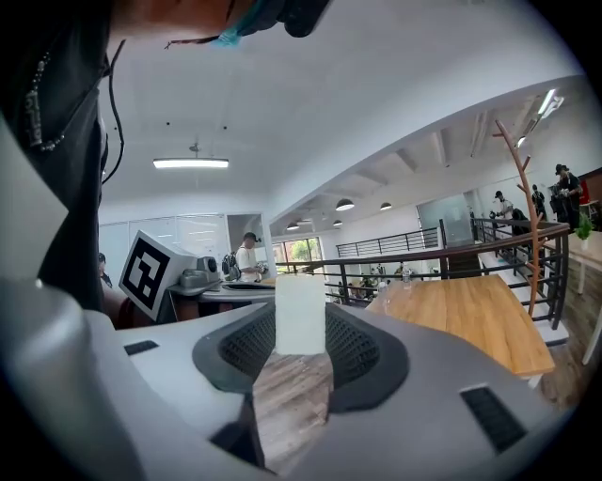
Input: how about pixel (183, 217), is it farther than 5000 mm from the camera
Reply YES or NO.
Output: NO
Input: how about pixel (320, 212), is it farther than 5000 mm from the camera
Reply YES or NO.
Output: YES
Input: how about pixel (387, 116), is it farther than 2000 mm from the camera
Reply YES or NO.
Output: NO
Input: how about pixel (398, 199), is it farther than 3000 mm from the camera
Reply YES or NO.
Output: YES
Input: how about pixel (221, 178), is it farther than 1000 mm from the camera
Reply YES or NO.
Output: YES
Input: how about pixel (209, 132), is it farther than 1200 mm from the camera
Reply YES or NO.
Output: YES
